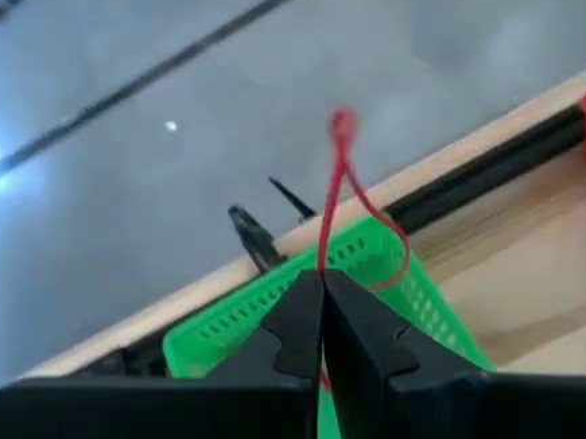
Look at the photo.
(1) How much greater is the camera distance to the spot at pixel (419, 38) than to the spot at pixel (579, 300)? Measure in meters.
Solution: 1.135 m
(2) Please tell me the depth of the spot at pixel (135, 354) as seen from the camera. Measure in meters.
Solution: 0.301 m
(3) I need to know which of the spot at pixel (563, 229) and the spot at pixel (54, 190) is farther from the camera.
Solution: The spot at pixel (54, 190)
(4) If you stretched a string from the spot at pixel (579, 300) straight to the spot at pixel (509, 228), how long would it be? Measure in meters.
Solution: 0.056 m
